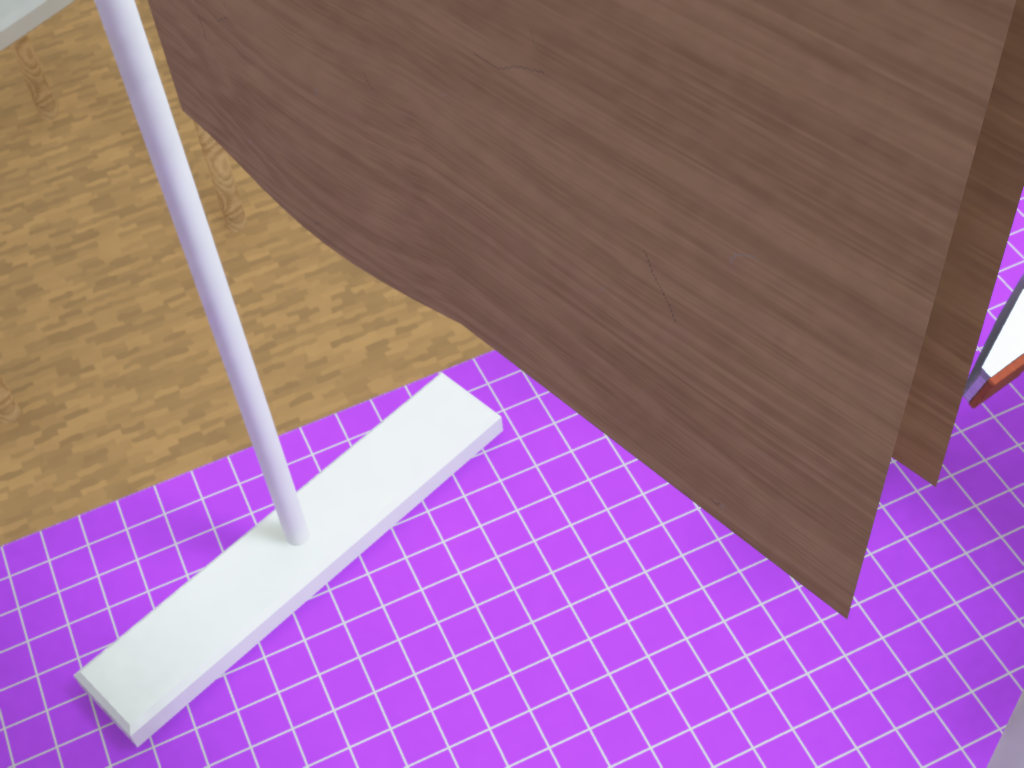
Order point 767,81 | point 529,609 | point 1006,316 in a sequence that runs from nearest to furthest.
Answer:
point 767,81 < point 1006,316 < point 529,609

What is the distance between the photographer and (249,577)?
0.462 m

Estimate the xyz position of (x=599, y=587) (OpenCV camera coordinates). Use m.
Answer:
(0.028, 0.066, 0.465)

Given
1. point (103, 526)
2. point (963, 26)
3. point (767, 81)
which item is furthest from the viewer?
point (103, 526)

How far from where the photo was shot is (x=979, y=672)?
43.8 cm

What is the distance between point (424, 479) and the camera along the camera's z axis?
0.482 metres

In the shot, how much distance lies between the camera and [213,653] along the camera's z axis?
446mm

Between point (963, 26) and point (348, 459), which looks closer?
point (963, 26)

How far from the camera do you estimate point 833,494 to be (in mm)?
197

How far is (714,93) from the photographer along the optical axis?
16.7 cm

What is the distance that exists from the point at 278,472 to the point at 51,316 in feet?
4.749

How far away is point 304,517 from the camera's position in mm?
463

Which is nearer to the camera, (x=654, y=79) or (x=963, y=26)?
(x=963, y=26)

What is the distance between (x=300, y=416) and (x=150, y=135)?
1.350 metres

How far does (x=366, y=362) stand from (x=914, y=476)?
1.265 m

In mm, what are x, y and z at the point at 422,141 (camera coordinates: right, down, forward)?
(-14, -38, 225)

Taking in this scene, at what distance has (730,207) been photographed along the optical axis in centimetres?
17.7

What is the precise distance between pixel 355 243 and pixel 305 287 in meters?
1.550

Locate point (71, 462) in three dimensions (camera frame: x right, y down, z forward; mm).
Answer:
(-505, 90, 1646)

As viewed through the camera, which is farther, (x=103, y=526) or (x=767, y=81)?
(x=103, y=526)

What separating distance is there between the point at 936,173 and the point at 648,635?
32.0cm

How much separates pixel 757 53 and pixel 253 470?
37.0cm

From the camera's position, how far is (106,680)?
0.442m
